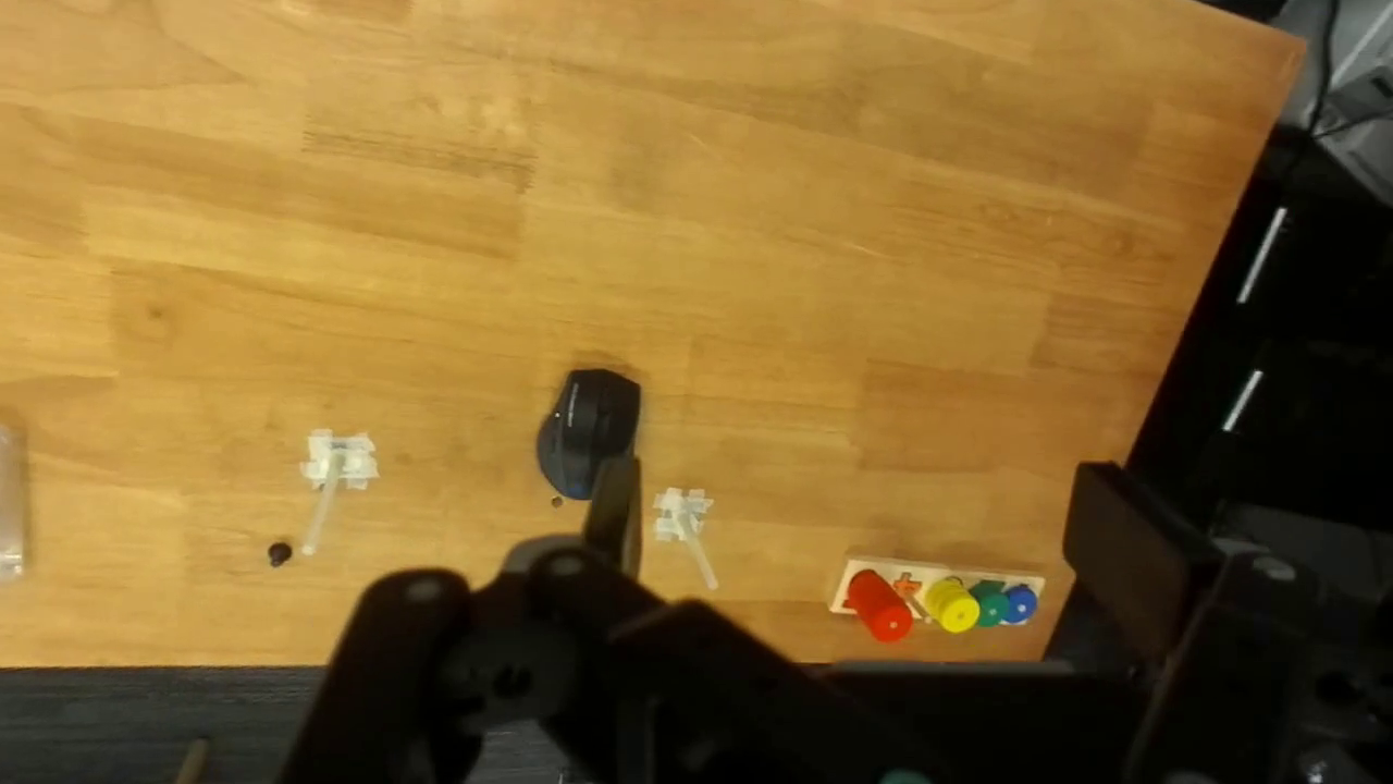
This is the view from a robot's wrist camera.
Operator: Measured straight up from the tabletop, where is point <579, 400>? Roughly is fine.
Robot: 21 millimeters
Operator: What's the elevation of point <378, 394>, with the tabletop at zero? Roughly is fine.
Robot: 0 millimeters
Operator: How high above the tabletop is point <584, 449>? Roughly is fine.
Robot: 22 millimeters
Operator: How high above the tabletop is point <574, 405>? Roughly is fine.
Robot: 21 millimeters
